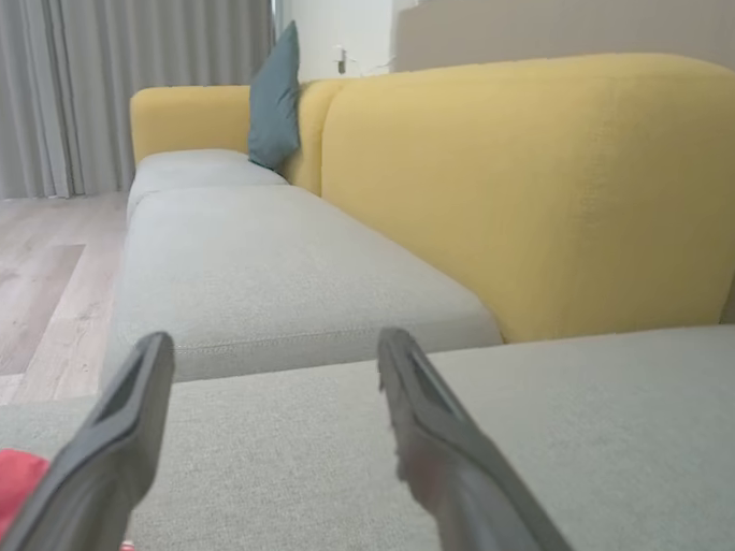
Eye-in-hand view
depth of the spot at pixel (493, 381) relative to the spot at pixel (734, 506), how much more
Roughly is fine. Reply in plain English.

Estimated 14 centimeters.

In terms of depth, which comes first from the camera: the spot at pixel (420, 88) or the spot at pixel (640, 290)? Reply in plain English.

That's the spot at pixel (640, 290).

Depth reading at the spot at pixel (577, 215)? Roughly is fine. Reply in plain English.

Close to 73 centimeters.

Can you tell how far the spot at pixel (701, 35) is from the camera? Roughly is fine. Reply in plain English.

About 91 centimeters.

How far is the spot at pixel (649, 12) from where the picture was taken? Roughly is fine. Reply in plain English.

99 centimeters, roughly.

